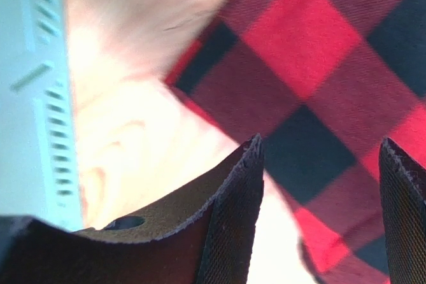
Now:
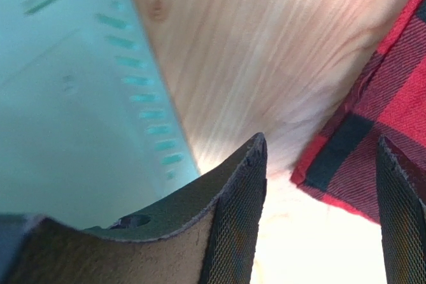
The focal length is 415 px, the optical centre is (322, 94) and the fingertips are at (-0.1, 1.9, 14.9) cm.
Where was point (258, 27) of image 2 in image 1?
out of view
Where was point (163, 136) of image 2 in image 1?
[49, 19]
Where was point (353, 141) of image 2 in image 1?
[219, 53]
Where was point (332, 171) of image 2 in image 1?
[198, 78]
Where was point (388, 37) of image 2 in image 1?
out of view
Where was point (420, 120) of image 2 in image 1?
[276, 46]
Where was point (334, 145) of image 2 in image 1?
[204, 54]
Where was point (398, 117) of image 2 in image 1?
[259, 40]
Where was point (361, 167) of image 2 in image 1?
[223, 79]
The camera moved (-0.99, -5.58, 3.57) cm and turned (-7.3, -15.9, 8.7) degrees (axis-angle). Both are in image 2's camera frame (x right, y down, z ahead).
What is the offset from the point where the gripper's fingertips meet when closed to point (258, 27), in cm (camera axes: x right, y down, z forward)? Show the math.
Same point in image 1: out of view, so can't triangulate
Estimated depth ≈ 13.1 cm
Right of the camera = (x - centre x) × depth / focal length = (258 - 322) × 13.1 / 415 = -2.0 cm
Down from the camera = (y - centre y) × depth / focal length = (27 - 94) × 13.1 / 415 = -2.1 cm
From the fingertips = (right, down, depth) - fingertips = (-2.0, -2.1, 13.1) - (-0.1, 1.9, 14.9) = (-1.9, -4.0, -1.8) cm
Between the fingers? no
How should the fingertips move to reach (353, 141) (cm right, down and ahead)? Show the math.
Same point in image 1: (219, 53)
Lens distortion: small
Corrected for the turn = (219, 53) rotated by (7.3, 15.9, -8.7) degrees = (326, 8)
Parallax in y = 8 - 141 = -133 px
Pixels from centre = 8 - 94 = -86 px
Depth = (focal length × move down - pixels from centre × move ahead) / parallax = (415 × (-5.58) - (-86) × 3.57) / (-133) = (-2315.7 - (-307.02)) / (-133) = -2008.68 / (-133) = 15.1 cm
Right of the camera = (x - centre x) × depth / focal length = (353 - 322) × 15.1 / 415 = 1.1 cm
Down from the camera = (y - centre y) × depth / focal length = (141 - 94) × 15.1 / 415 = 1.7 cm
From the fingertips = (right, down, depth) - fingertips = (1.1, 1.7, 15.1) - (-0.1, 1.9, 14.9) = (1.2, -0.2, 0.2) cm
Between the fingers? yes
